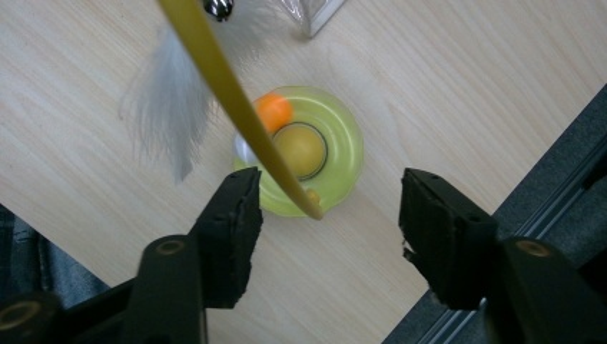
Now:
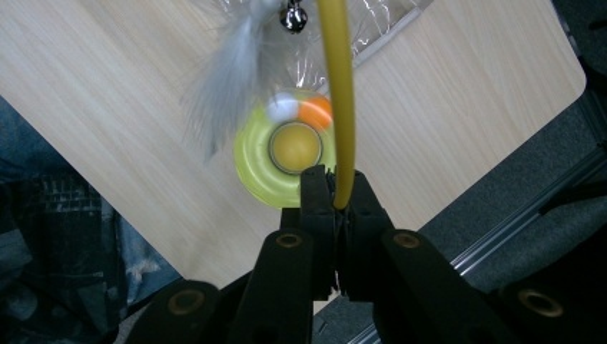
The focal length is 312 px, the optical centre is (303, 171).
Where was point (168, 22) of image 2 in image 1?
out of view
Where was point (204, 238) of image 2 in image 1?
hidden
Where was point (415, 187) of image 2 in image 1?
[492, 132]
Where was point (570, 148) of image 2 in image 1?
[604, 110]
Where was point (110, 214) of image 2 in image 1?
[29, 232]
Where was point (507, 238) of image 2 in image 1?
[551, 222]
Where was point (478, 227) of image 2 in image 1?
[517, 213]
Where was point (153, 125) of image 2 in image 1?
[79, 75]
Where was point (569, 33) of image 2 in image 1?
out of view
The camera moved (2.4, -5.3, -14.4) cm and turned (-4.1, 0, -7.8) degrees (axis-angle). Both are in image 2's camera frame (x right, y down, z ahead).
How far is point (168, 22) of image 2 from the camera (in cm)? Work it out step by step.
Same point in image 1: out of view, so can't triangulate
Depth ≈ 34.7 cm
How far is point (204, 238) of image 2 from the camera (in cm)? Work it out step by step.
Same point in image 1: hidden, so can't triangulate
Depth ≈ 39.2 cm
